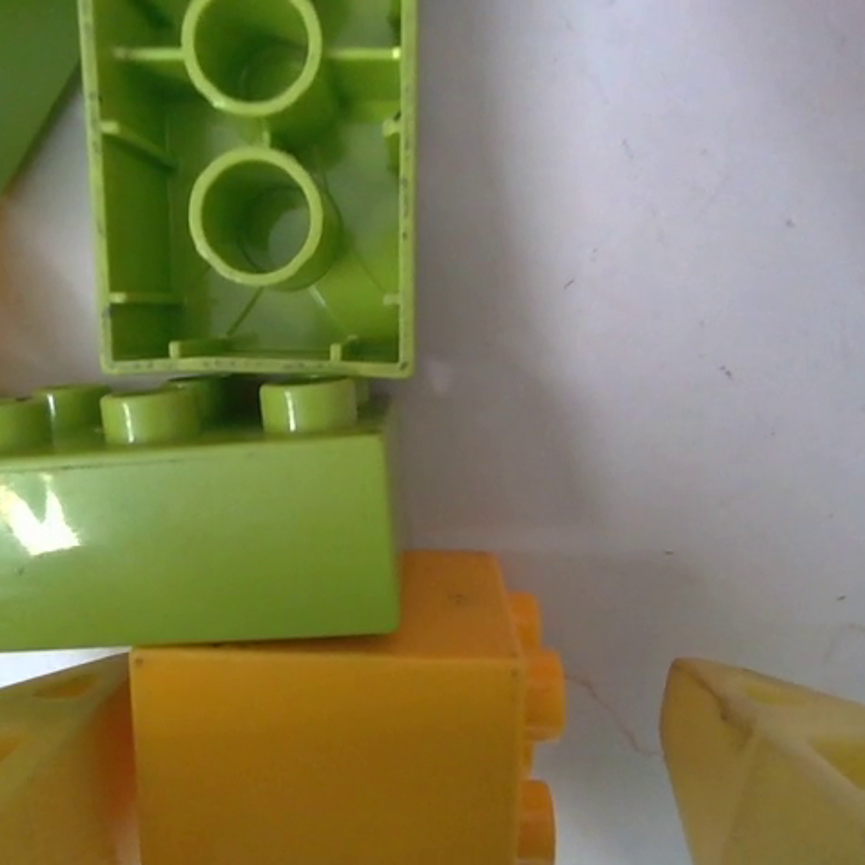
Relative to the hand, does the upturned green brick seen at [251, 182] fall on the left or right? From what I can see, left.
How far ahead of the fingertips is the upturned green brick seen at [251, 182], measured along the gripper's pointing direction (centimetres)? About 1.3 cm, forward only.
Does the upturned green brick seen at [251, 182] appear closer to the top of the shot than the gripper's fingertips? Yes.
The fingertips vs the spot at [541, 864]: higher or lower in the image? In the image, the fingertips appear higher than the spot at [541, 864].
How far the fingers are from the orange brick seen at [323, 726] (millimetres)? Distance is 28 mm.
